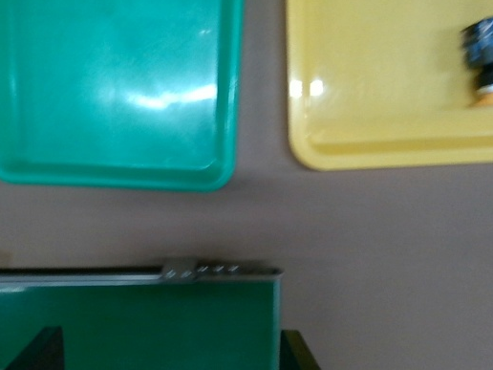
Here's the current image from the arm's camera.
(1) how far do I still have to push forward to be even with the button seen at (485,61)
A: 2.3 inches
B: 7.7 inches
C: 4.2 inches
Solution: B: 7.7 inches
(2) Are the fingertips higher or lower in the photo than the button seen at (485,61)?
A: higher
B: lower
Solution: B: lower
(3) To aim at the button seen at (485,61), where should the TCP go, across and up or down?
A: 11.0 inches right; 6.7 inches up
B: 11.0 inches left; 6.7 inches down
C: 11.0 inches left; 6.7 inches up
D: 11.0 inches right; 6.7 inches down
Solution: A: 11.0 inches right; 6.7 inches up
